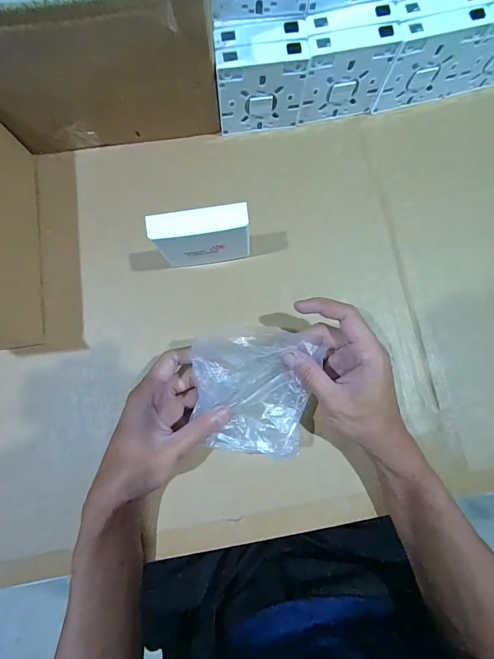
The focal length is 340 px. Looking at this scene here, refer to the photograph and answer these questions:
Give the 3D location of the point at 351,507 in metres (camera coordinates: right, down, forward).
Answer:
(0.104, 0.177, 0.336)

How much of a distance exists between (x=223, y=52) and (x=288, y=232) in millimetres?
175

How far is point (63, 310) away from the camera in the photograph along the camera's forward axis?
376 millimetres

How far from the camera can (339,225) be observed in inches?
15.06

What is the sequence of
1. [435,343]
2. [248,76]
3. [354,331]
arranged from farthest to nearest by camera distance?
[435,343] > [248,76] > [354,331]

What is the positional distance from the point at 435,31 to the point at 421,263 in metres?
0.21

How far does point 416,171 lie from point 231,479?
388mm

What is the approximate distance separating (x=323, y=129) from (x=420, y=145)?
4.34 inches

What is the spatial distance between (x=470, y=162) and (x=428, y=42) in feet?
0.41

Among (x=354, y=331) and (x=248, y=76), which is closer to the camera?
(x=354, y=331)

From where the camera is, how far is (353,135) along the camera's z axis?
0.39m

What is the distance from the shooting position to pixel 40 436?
34.9 centimetres

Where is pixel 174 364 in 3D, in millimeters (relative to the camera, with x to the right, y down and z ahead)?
(-66, 32, 306)

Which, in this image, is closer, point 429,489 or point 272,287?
point 429,489

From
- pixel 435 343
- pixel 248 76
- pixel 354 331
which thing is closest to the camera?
pixel 354 331

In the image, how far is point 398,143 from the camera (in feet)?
1.26

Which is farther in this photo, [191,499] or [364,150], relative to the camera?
[364,150]

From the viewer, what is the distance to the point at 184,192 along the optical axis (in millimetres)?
376

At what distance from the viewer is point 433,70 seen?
0.35 metres

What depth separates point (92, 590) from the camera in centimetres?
27.0

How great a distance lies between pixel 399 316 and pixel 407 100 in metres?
0.25

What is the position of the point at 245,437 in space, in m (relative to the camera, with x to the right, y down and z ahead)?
(-0.001, 0.094, 0.294)

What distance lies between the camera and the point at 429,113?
1.267ft
